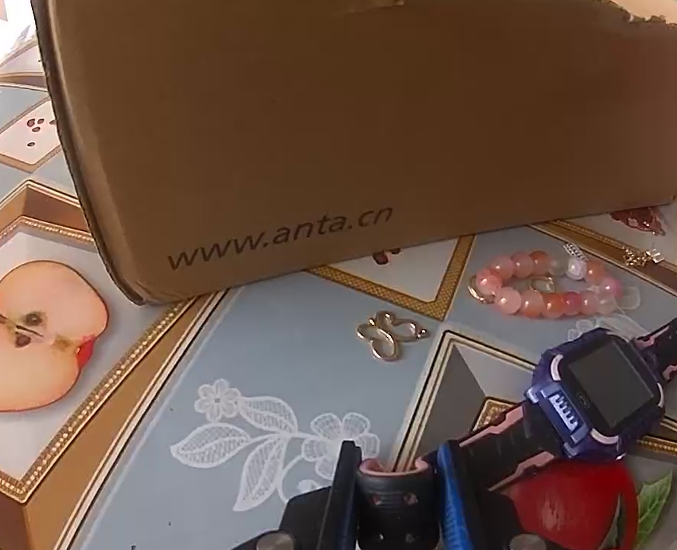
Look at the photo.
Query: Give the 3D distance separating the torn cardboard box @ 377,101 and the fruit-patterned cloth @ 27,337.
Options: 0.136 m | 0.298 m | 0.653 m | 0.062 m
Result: 0.136 m
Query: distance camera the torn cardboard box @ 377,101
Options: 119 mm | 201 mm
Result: 119 mm
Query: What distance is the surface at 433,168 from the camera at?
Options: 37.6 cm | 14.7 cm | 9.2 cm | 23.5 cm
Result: 14.7 cm
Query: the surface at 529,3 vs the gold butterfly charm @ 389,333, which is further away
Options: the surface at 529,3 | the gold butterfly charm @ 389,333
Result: the gold butterfly charm @ 389,333
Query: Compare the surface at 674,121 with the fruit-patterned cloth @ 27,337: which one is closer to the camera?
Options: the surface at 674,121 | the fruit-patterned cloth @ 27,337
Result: the fruit-patterned cloth @ 27,337
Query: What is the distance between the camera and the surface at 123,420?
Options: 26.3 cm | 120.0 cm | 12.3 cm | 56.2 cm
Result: 12.3 cm
